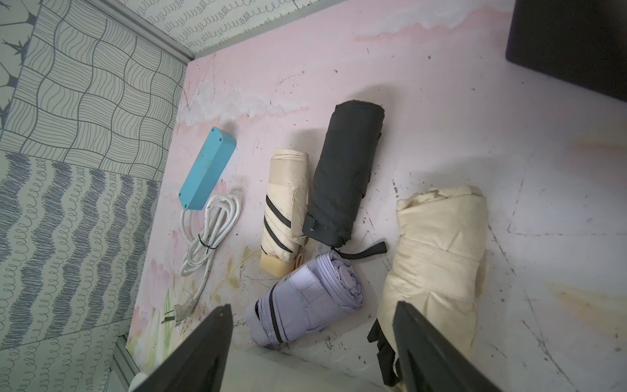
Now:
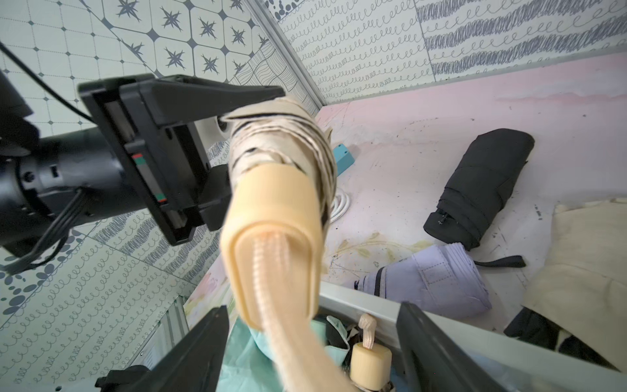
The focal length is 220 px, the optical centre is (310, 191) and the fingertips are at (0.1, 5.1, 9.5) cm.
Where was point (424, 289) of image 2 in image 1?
[307, 309]
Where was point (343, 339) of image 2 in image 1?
out of view
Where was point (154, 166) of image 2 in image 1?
out of view
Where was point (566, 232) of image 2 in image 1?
[403, 236]
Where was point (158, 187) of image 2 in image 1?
out of view
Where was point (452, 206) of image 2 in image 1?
[318, 211]
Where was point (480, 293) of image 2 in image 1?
[349, 301]
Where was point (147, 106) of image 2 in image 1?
out of view
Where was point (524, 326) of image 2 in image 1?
[377, 336]
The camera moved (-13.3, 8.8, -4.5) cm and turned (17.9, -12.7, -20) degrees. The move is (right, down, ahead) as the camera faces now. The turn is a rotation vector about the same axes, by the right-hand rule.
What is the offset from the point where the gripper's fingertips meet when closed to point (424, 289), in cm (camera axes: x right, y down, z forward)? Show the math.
Same point in image 1: (307, 309)
Lens distortion: small
Without the rotation = (307, 309) rotated by (-17.9, 12.7, 20) degrees = (296, 416)
Parallax in x = 296 - 424 = -128 px
Pixels from centre = 296 - 310 = -14 px
Depth = (focal length · move right - pixels from centre · move ahead) / parallax = (220 · (-13.3) - (-14) · (-4.5)) / (-128) = (-2926 - 63) / (-128) = -2989 / (-128) = 23.4 cm
Right of the camera ≈ 12.2 cm
Down from the camera ≈ 9.8 cm
From the fingertips = (right, down, depth) - fingertips = (12.2, 9.8, 23.4) - (0.1, 5.1, 9.5) = (12.1, 4.7, 13.9) cm
Between the fingers? no
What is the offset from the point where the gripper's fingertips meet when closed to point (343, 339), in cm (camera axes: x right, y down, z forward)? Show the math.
Same point in image 1: out of view, so can't triangulate
Depth by eye ≈ 19.9 cm
Right of the camera ≈ 3.0 cm
Down from the camera ≈ 12.5 cm
From the fingertips = (right, down, depth) - fingertips = (3.0, 12.5, 19.9) - (0.1, 5.1, 9.5) = (2.9, 7.4, 10.4) cm
Between the fingers? no
